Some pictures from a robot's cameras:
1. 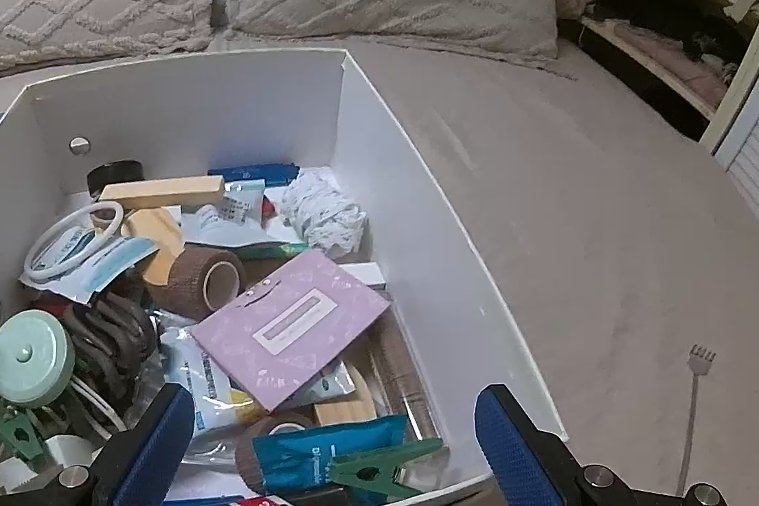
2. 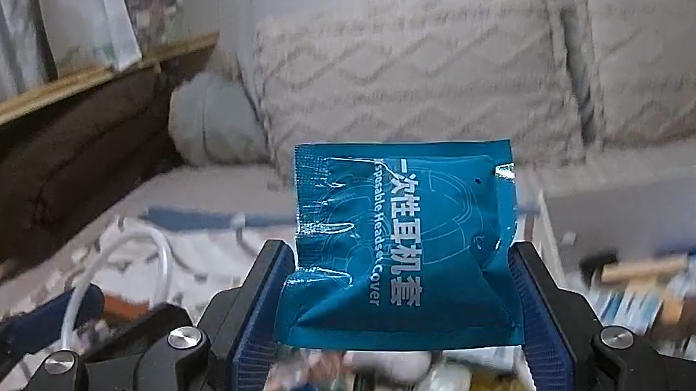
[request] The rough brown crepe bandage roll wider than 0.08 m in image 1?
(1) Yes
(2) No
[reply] 2
